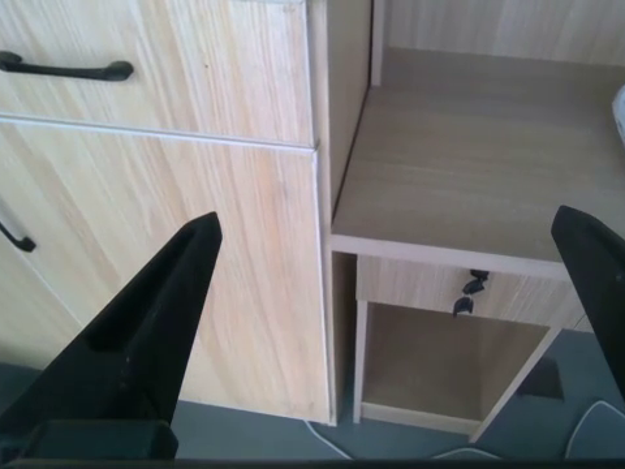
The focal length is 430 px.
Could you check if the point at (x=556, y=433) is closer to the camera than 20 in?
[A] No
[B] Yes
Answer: [A] No
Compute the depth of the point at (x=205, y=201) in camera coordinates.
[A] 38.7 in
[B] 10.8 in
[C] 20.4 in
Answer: [C] 20.4 in
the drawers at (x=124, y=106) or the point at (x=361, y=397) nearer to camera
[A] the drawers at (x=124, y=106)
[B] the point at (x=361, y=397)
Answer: [A] the drawers at (x=124, y=106)
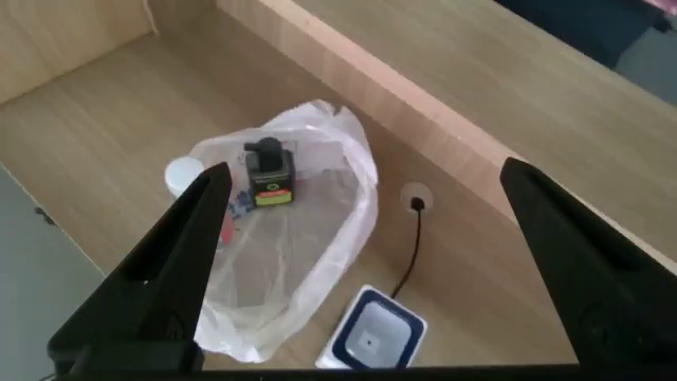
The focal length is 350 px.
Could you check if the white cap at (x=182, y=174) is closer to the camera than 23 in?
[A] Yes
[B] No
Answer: [A] Yes
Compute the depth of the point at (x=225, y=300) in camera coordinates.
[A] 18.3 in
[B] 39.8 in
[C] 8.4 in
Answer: [A] 18.3 in
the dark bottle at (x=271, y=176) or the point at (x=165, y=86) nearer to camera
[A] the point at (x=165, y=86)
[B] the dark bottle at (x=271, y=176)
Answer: [B] the dark bottle at (x=271, y=176)
